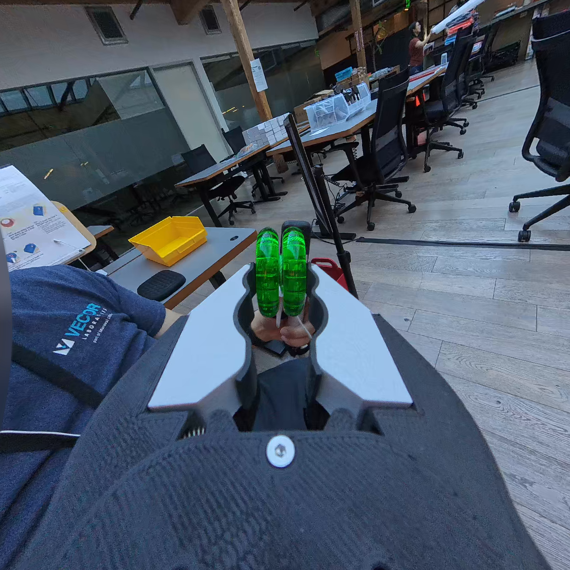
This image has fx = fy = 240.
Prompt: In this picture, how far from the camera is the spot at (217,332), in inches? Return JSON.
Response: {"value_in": 3.4}

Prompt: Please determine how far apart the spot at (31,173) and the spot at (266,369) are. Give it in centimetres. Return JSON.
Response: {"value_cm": 448.2}

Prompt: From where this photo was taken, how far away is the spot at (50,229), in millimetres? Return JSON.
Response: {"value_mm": 947}

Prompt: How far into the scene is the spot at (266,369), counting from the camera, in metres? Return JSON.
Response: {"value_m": 1.310}

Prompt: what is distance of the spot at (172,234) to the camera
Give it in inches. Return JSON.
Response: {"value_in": 44.9}

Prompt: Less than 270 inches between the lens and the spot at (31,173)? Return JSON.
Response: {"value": true}

